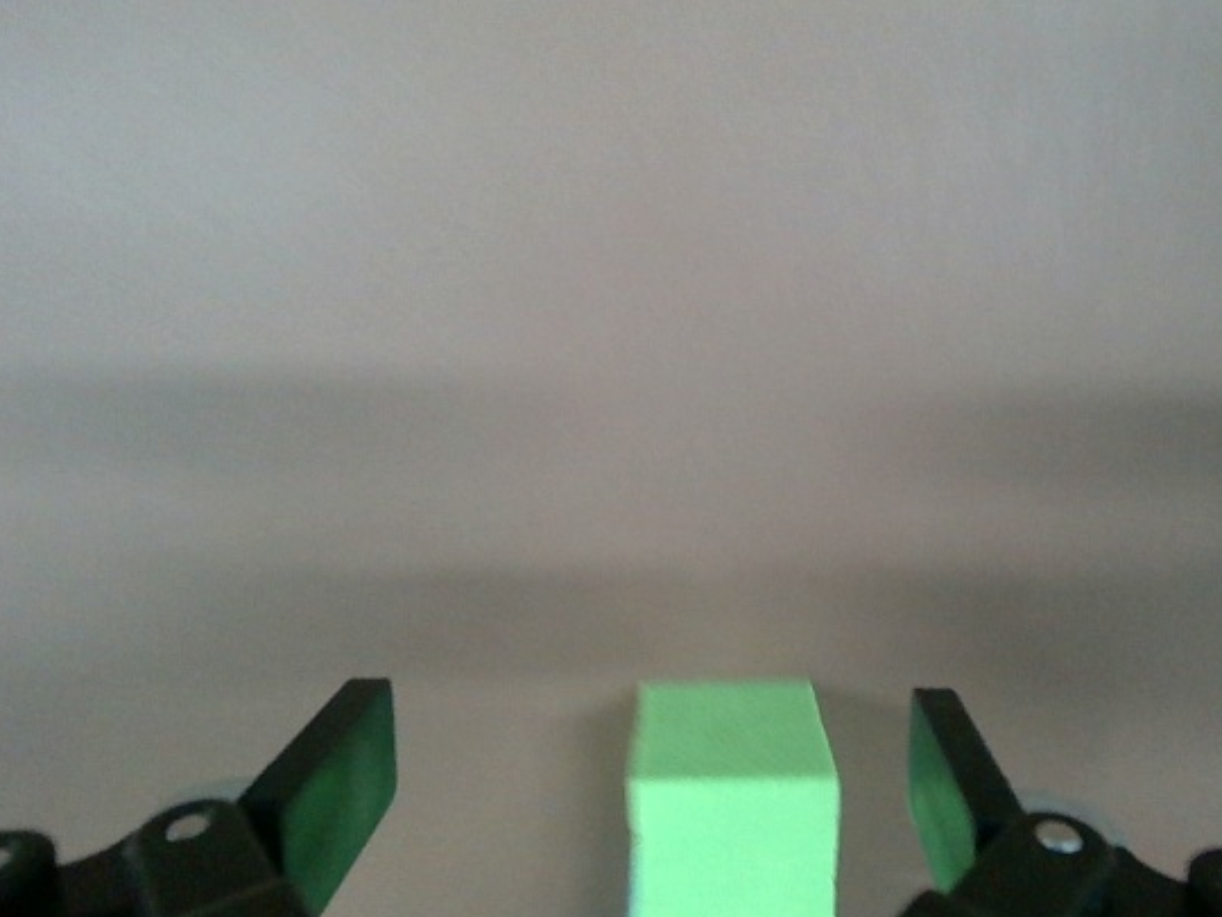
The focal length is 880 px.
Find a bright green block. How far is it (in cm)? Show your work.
Pixel: (734, 795)
Endpoints: (627, 806), (840, 806)
Apparent span = 840 - 627 = 213 px
True span ≈ 6.1 cm
Depth = focal length × true span / apparent span = 880 × 6.1 / 213 = 25.2 cm
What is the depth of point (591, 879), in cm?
31.5
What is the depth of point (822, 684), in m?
0.307
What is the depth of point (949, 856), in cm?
12.4
